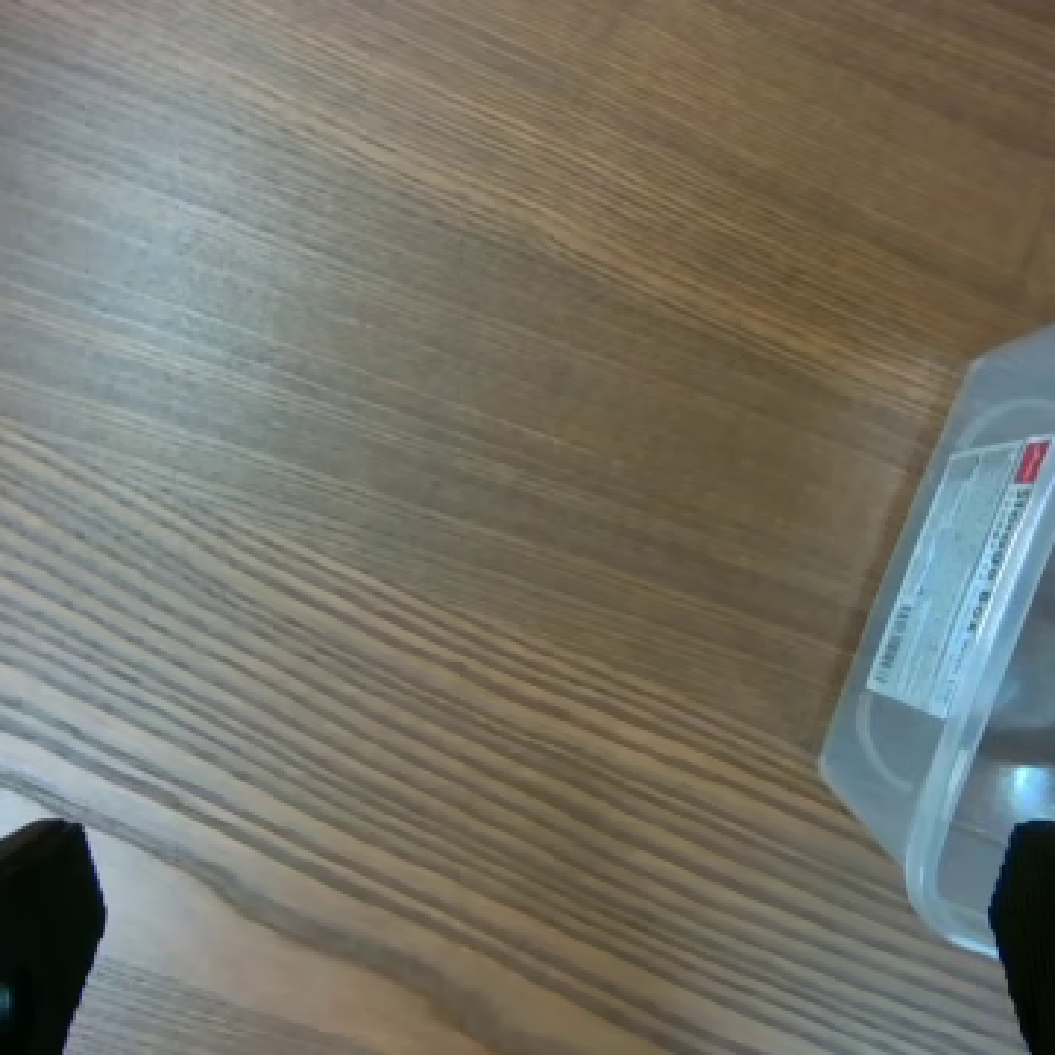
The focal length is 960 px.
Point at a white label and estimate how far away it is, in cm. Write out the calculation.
Location: (986, 485)
Opposite edges: (906, 701), (1000, 445)
Size in pixels = √((1000 − 906)² + (701 − 445)²) = 273 px
Real size ≈ 7.7 cm
Depth = focal length × real size ÷ size in pixels = 960 × 7.7 ÷ 273 = 27.1 cm
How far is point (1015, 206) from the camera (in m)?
0.33
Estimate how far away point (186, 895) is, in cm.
31.3
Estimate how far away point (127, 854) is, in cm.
31.1
